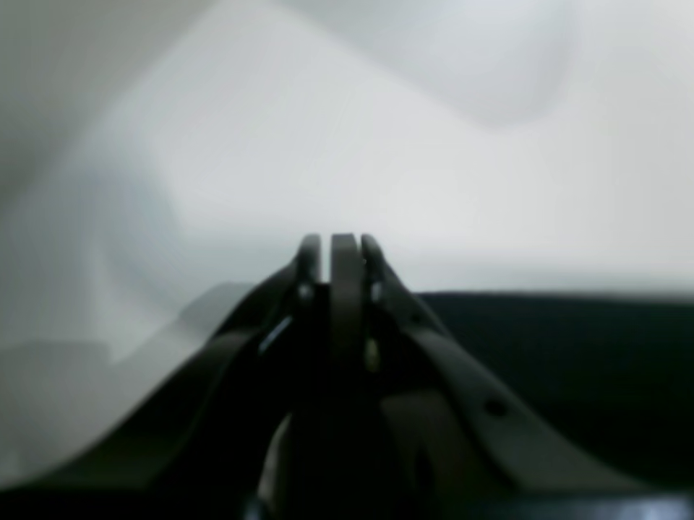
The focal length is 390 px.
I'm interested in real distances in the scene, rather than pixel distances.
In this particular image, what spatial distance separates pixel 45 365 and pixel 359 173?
0.170m

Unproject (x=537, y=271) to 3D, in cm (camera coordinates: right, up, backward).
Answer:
(9.6, -0.6, -20.0)

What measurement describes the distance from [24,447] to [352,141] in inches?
8.06

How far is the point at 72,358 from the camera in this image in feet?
0.563

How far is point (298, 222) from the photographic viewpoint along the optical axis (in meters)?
0.191

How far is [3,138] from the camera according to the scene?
0.594 ft

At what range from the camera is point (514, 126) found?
0.211 m

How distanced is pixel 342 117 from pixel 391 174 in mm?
39

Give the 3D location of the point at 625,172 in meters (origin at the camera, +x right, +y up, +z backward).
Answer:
(0.149, 0.047, -0.214)

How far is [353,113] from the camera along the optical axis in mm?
202

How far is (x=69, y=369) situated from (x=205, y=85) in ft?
0.489

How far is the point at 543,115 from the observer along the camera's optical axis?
0.700ft

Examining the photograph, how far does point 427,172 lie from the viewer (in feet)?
0.663

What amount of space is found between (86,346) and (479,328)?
7.02 inches

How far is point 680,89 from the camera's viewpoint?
22.5 centimetres

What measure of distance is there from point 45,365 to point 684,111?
352mm

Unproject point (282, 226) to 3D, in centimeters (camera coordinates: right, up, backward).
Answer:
(-3.2, 1.6, -19.0)

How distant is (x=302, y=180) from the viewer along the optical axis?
194 millimetres
